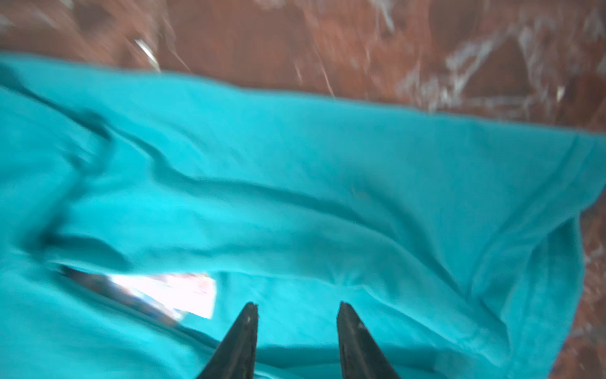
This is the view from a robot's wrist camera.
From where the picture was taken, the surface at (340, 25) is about 0.135m away.
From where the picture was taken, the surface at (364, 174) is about 0.139m away.
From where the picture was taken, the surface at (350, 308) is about 0.086m away.
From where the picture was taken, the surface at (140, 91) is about 0.134m away.
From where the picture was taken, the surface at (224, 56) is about 0.137m away.
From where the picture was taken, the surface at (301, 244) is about 0.139m away.
